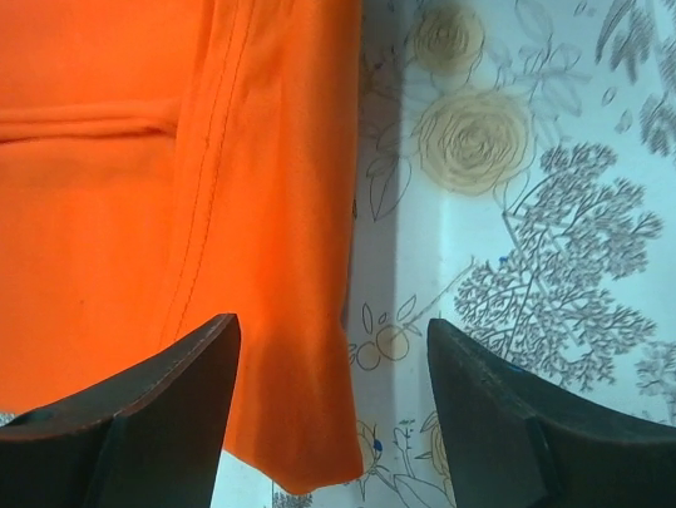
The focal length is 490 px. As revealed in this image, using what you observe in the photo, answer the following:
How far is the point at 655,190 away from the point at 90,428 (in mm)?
170

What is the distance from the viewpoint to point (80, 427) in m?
0.064

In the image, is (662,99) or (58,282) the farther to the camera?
(58,282)

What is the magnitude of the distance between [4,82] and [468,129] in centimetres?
22.2

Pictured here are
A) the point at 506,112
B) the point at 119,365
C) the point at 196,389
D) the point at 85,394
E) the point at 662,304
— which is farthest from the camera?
the point at 119,365

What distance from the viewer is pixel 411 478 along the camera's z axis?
0.166m

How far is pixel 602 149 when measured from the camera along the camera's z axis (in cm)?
16.5

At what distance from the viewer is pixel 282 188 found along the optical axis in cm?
16.3

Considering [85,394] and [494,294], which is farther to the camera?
[494,294]

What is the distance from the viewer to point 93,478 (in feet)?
0.204

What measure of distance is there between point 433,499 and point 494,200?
10.4 centimetres

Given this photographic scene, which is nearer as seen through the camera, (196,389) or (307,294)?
(196,389)

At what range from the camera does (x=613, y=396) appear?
152 mm

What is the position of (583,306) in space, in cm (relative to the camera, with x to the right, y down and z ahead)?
(8.0, 1.7, 15.8)

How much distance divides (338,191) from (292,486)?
3.70 inches

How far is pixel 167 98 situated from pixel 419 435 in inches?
6.49

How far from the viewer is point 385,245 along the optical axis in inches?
7.15

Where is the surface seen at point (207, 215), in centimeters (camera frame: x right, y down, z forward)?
(-5.0, -1.5, 19.0)

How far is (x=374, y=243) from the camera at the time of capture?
0.183m

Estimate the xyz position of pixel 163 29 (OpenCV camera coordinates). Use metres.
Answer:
(-0.076, -0.098, 0.215)

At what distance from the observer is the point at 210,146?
0.626 feet

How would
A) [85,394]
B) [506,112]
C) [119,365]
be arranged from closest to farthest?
[85,394], [506,112], [119,365]

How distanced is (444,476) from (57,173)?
0.678 ft
